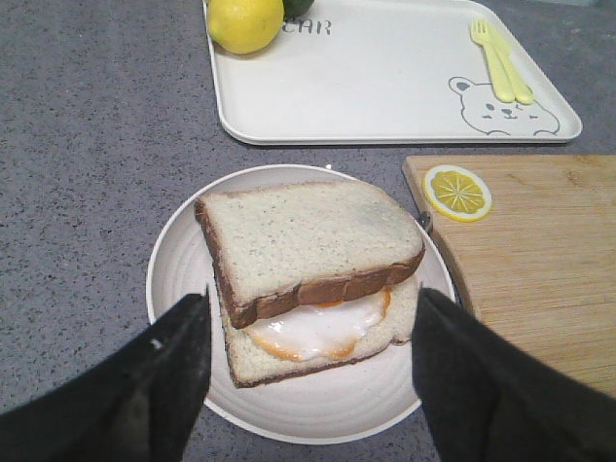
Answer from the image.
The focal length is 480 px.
[request] How much distance separates the camera from pixel x=221, y=142, in millimetres? No need to be exact.
[reply] Pixel x=221, y=142 is at a depth of 405 mm.
[request] i need the depth for pixel x=121, y=60
Answer in millimetres. No need to be exact.
[reply] Pixel x=121, y=60 is at a depth of 444 mm.
[request] Could you estimate how far pixel x=48, y=183 is from the camera, in millimetres? No need to be exact.
[reply] The camera sees pixel x=48, y=183 at a depth of 347 mm.
[request] Of pixel x=570, y=64 and pixel x=512, y=194, which sits deeper in the scene?
[reply] In this photo, of pixel x=570, y=64 and pixel x=512, y=194, the more distant one is pixel x=570, y=64.
[request] Which one is less deep in the scene, pixel x=365, y=34 or pixel x=68, y=186?
[reply] Of pixel x=365, y=34 and pixel x=68, y=186, the shallower in depth is pixel x=68, y=186.
[request] Taking depth into account, what's the distance between pixel x=570, y=64 and pixel x=365, y=34, in millimetres? No need to be exact.
[reply] Straight-line distance, pixel x=570, y=64 to pixel x=365, y=34: 274 mm.
[request] How far would I have to move to get from pixel x=121, y=60 to pixel x=221, y=142 in a straight line, in millimetres? No need to be exact.
[reply] A string stretched from pixel x=121, y=60 to pixel x=221, y=142 would measure 136 mm.
[request] How far off is pixel x=68, y=186 from pixel x=48, y=183, in millimetres? No need to be exact.
[reply] As the crow flies, pixel x=48, y=183 to pixel x=68, y=186 is 14 mm.
